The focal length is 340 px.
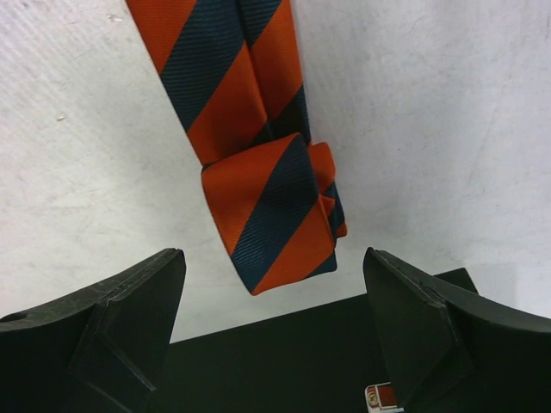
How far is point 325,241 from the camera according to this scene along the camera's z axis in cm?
12.8

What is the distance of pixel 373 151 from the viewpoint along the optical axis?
0.505 ft

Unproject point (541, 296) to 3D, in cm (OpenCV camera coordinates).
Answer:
(19.6, 6.7, 24.5)

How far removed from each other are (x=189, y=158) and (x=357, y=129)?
7.6 centimetres

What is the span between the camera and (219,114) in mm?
122

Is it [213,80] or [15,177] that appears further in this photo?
[15,177]

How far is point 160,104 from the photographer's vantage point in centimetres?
13.7

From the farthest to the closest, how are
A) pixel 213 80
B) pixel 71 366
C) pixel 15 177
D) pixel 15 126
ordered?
1. pixel 15 177
2. pixel 15 126
3. pixel 213 80
4. pixel 71 366

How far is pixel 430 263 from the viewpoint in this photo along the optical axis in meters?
0.21

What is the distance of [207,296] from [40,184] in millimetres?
127

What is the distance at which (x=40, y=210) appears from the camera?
181 millimetres

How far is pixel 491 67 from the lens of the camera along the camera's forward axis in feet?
0.41

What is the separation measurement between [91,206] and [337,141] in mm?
131

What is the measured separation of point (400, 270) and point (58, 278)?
0.22 meters

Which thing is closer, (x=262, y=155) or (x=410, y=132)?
(x=262, y=155)

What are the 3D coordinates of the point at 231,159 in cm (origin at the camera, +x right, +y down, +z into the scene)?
(-1.6, -1.7, 12.4)

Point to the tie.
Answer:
(258, 206)

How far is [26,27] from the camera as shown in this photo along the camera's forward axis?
0.12 meters
